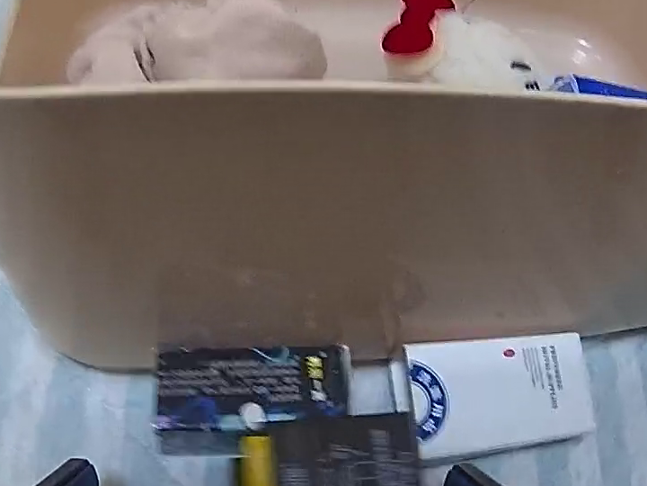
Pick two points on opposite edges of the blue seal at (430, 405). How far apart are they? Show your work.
Actual span ≈ 1.9 cm
Opposite edges: (425, 366), (434, 434)
Span in pixels = √((434 − 425)² + (434 − 366)²) = 69 px
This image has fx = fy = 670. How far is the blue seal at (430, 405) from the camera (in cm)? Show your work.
Depth = focal length × actual span / span in pixels = 670 × 1.9 / 69 = 18.4 cm
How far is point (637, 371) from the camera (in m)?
0.209
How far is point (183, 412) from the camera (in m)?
0.164
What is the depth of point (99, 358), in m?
0.181
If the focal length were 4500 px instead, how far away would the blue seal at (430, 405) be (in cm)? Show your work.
Depth = focal length × actual span / span in pixels = 4500 × 1.9 / 69 = 123.9 cm
